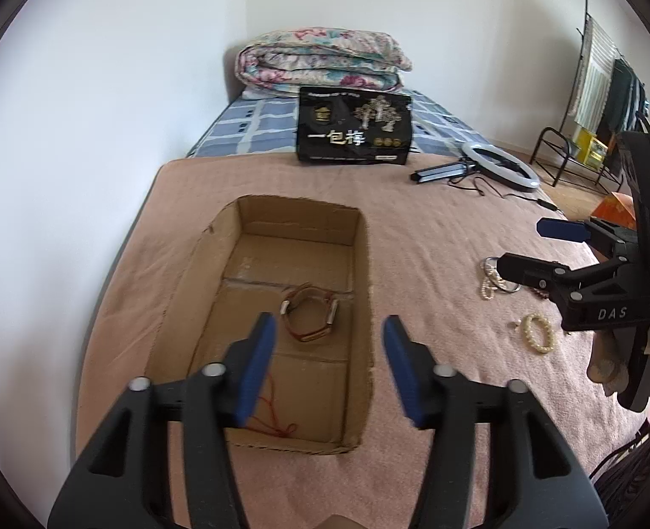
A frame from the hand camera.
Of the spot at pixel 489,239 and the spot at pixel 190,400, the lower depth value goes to the spot at pixel 190,400.
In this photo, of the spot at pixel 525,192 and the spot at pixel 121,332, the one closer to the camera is the spot at pixel 121,332.
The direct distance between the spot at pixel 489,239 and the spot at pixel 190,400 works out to 45cm.
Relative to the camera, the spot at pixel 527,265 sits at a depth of 13cm.
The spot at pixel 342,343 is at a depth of 25cm.
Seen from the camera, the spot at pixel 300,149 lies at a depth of 46cm.
